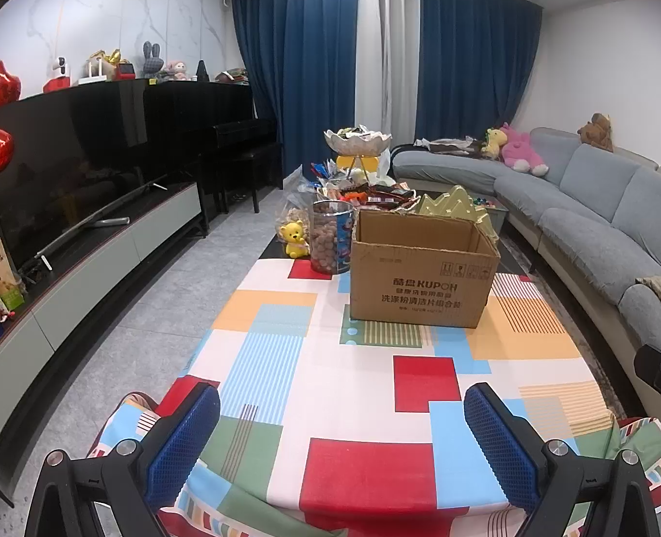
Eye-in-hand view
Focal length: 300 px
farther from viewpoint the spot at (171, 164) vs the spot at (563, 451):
spot at (171, 164)
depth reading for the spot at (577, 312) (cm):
107.0
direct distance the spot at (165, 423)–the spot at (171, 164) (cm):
208.0
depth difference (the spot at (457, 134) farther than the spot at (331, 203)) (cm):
188.3
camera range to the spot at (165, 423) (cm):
7.5
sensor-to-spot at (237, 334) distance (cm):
49.0
